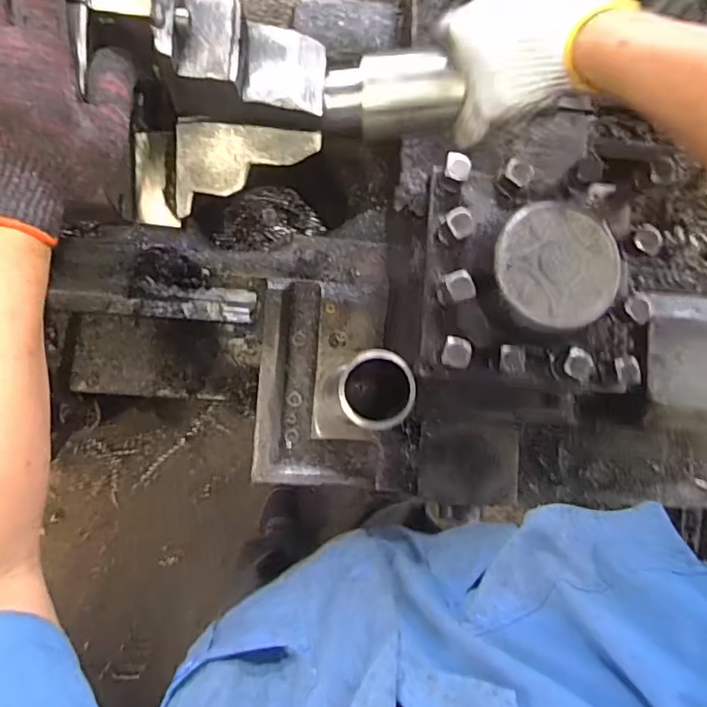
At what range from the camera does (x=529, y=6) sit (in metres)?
0.385

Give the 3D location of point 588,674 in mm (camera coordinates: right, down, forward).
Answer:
(90, 123, 221)

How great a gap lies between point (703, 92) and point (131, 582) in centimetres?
140.2

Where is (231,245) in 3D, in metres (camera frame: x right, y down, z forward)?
(-0.248, -0.218, 1.168)

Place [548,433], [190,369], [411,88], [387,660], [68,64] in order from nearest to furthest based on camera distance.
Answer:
1. [387,660]
2. [68,64]
3. [411,88]
4. [548,433]
5. [190,369]

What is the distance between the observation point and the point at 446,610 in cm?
30.2

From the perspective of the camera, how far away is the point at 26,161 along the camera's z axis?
13.11 inches

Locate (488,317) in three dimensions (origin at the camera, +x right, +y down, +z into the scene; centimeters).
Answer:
(9.3, -2.5, 39.6)

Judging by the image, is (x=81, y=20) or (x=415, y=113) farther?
(x=415, y=113)

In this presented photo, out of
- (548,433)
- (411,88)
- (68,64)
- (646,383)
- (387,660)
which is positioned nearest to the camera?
(387,660)

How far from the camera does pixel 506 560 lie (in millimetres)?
293

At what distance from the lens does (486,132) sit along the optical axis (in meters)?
0.416

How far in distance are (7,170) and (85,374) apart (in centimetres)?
35.3

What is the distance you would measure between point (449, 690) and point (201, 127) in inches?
15.45

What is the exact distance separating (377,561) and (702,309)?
1.164 feet

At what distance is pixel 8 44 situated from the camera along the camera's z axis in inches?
12.17

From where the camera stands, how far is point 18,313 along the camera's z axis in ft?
1.066

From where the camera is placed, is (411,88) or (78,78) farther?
(411,88)

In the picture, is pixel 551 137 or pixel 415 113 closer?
pixel 415 113

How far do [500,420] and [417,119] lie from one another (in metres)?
0.280

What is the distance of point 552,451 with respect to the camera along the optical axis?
57.3cm

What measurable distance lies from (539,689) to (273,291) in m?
0.422

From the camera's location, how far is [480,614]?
11.31 inches
